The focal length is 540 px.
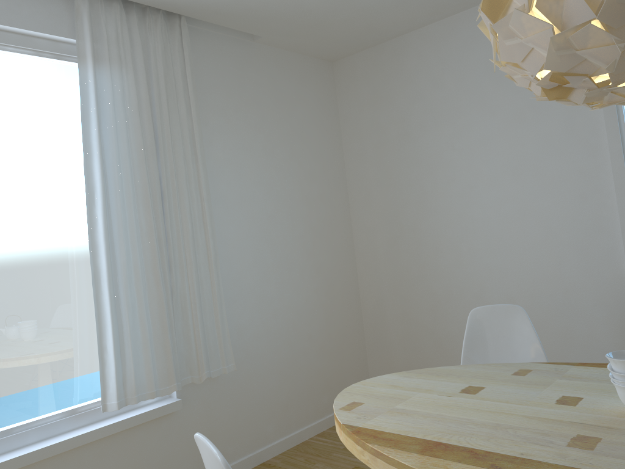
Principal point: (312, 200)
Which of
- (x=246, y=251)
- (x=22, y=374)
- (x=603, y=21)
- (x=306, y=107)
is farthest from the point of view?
(x=306, y=107)

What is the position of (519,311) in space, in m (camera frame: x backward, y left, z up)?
(-2.60, -1.00, -0.54)

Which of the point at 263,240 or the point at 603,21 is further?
the point at 263,240

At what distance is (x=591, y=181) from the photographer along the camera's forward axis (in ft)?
10.1

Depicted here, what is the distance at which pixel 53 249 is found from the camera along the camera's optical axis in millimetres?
2640

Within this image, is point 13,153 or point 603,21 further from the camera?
point 13,153

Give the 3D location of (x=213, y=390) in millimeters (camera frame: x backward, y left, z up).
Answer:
(-3107, 567, -1093)

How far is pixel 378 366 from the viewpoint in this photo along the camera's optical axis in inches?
162

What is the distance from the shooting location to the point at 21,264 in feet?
8.29

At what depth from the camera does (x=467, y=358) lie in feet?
8.54

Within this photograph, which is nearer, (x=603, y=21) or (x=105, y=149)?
(x=603, y=21)

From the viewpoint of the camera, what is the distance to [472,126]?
356 cm

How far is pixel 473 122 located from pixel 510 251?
0.87 meters

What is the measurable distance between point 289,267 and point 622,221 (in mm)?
2019

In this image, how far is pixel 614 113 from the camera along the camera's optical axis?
2.96 meters

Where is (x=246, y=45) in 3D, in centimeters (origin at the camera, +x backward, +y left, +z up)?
(-365, 45, 105)

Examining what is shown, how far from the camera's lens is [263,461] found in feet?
10.8

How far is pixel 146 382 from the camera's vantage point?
2.68 m

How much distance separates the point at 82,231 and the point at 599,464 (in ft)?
7.93

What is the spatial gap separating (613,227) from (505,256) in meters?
0.65

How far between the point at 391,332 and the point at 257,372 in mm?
1143

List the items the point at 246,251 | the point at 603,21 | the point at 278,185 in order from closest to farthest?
the point at 603,21 < the point at 246,251 < the point at 278,185

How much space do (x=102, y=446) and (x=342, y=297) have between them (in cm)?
196
